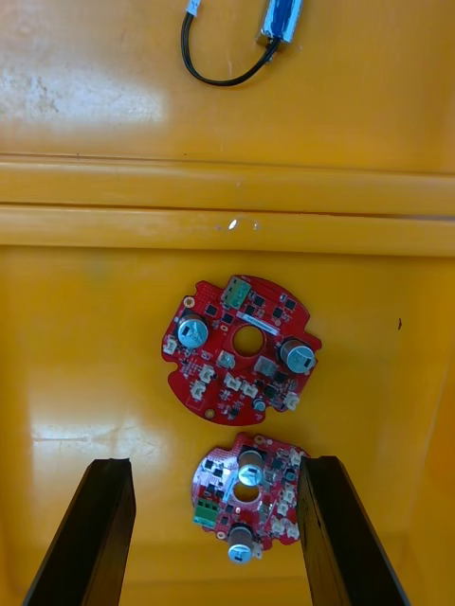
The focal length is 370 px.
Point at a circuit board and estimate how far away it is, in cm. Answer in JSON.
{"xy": [209, 373], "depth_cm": 21.4}
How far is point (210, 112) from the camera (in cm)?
19.2
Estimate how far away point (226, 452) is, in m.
0.25
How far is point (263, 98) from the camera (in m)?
0.19
